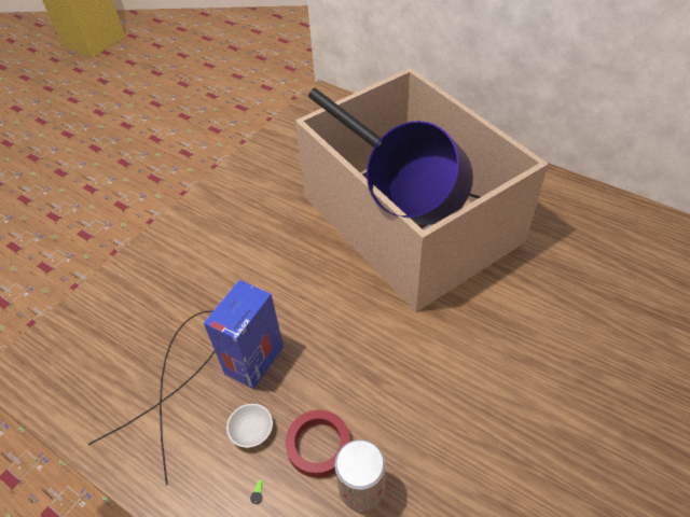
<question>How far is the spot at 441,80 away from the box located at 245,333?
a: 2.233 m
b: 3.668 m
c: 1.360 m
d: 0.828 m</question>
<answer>d</answer>
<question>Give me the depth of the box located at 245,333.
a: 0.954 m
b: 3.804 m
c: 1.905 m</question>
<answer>a</answer>
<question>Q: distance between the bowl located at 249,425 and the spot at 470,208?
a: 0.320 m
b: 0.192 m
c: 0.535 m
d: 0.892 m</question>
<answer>c</answer>
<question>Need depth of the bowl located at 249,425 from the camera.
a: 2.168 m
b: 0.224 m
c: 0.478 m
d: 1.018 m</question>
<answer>d</answer>
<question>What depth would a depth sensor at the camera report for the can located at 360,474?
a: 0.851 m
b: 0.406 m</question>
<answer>a</answer>
